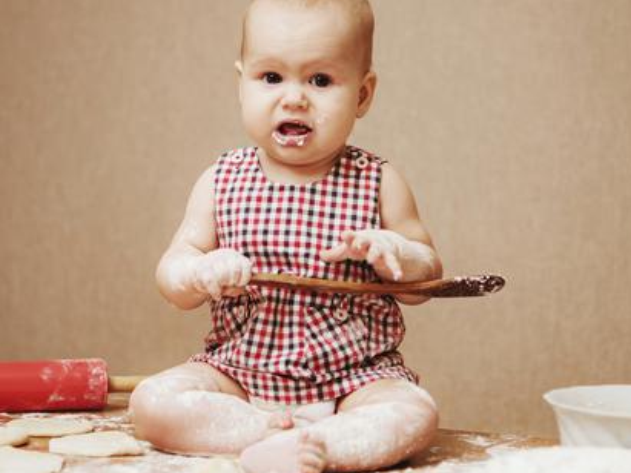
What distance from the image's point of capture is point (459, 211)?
1752 mm

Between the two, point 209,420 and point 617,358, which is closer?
point 209,420

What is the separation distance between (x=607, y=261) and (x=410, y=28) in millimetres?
538

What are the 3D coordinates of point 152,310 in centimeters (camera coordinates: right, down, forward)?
(-33, 15, 199)

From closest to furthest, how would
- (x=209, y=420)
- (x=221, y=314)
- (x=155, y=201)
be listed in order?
(x=209, y=420) < (x=221, y=314) < (x=155, y=201)

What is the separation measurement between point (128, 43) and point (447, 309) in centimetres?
83

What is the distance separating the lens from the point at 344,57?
1097 mm

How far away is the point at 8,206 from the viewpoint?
2.11 m

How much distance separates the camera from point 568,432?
88cm

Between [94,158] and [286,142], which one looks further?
[94,158]

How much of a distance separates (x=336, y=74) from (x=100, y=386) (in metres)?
0.52

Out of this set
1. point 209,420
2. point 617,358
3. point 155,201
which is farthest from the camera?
point 155,201

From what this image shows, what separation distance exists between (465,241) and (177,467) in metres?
0.91

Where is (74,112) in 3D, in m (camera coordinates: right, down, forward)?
(-0.50, -0.25, 2.04)

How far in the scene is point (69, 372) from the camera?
4.18 ft

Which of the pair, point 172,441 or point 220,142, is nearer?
point 172,441

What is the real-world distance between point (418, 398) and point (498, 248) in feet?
2.49

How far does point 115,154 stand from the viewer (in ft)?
6.56

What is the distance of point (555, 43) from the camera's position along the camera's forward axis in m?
1.67

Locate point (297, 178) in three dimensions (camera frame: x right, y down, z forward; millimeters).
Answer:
(-22, -69, 1173)

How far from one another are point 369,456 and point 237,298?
12.0 inches

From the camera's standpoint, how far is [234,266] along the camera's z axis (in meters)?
1.01

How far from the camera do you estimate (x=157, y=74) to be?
1.96m
